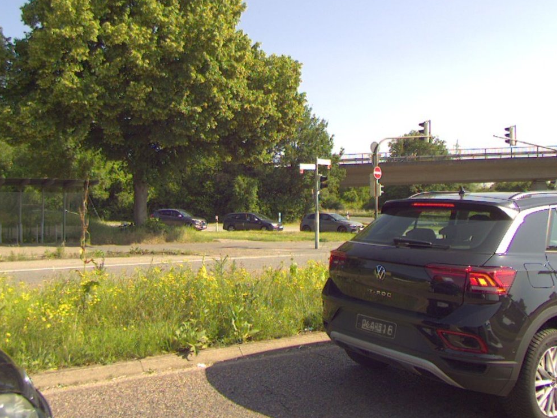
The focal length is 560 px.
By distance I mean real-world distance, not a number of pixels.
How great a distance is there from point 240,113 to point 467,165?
4628 cm

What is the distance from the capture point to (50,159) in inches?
1261

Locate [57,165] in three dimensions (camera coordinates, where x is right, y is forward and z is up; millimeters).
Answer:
(-14367, 34969, 2720)

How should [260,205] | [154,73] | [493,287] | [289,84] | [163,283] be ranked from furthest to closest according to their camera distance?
[260,205] → [289,84] → [154,73] → [163,283] → [493,287]

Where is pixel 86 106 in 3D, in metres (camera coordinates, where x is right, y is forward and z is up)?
(-7.30, 20.40, 3.72)

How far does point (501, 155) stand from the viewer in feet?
195

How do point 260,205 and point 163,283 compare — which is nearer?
point 163,283

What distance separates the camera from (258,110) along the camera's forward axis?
898 inches

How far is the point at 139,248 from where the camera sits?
1977cm

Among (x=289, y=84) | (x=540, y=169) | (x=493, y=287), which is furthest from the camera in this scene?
(x=540, y=169)

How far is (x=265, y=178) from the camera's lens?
53569 mm

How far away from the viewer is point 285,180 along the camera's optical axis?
180 ft

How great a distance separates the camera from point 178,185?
5433cm

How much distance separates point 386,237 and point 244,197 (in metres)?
48.3

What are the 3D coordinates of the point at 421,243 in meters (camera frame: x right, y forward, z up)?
(1.00, 4.05, -0.23)

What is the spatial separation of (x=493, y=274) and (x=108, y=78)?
19704 mm

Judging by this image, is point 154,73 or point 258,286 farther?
point 154,73

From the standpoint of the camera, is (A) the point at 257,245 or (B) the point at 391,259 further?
(A) the point at 257,245

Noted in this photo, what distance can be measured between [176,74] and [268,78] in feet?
16.1

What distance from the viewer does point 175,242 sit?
71.7 ft

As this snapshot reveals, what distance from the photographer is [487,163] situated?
207ft

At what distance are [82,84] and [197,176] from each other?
3410 centimetres

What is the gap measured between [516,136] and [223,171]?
27243 mm
